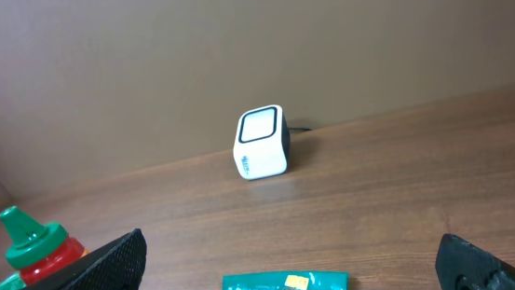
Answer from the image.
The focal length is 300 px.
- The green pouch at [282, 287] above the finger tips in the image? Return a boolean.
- false
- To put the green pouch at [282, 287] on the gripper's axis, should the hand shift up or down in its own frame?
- down
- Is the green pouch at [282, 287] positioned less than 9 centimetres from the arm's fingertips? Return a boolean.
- false
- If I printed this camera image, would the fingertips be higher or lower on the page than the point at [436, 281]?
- higher
